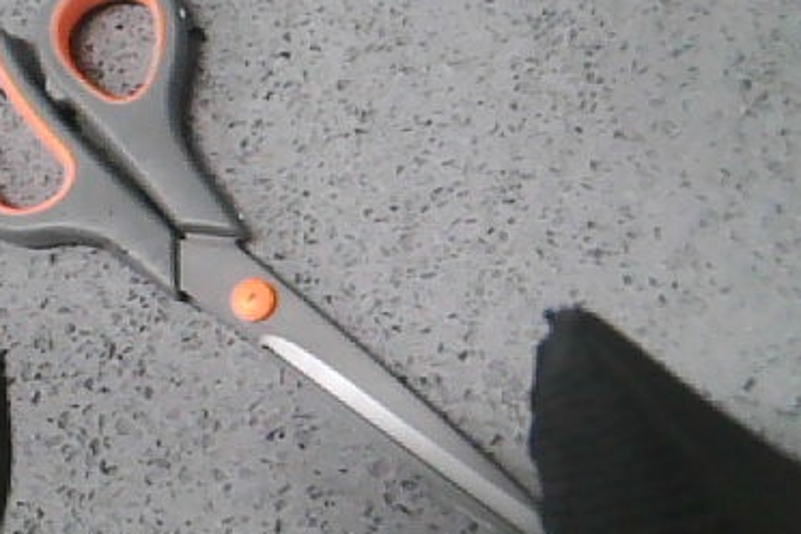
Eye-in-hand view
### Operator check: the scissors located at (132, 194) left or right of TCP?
Easy: left.

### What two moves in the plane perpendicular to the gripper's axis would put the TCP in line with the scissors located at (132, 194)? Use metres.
It's 0.034 metres to the left and 0.037 metres down in the gripper's frame.

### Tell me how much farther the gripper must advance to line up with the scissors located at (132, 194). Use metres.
That'd be 0.135 metres.

